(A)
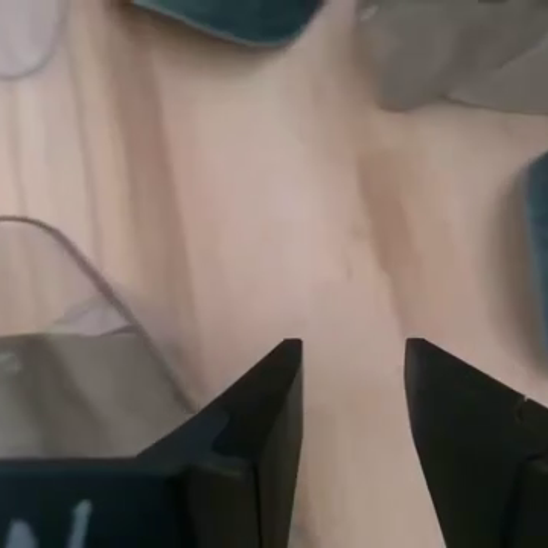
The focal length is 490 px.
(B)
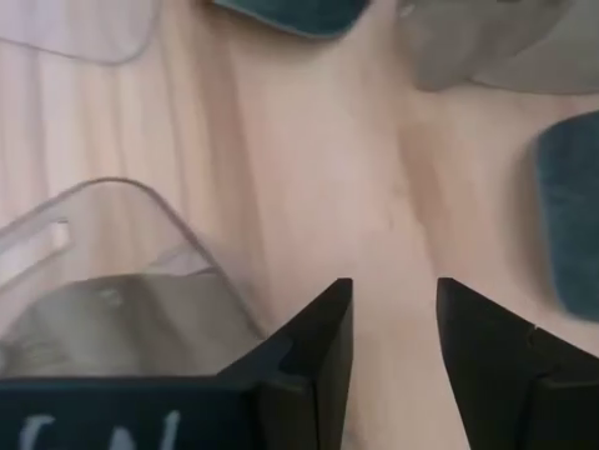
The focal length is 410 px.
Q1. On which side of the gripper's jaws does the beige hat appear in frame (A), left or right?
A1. Right

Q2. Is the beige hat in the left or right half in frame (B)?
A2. Right

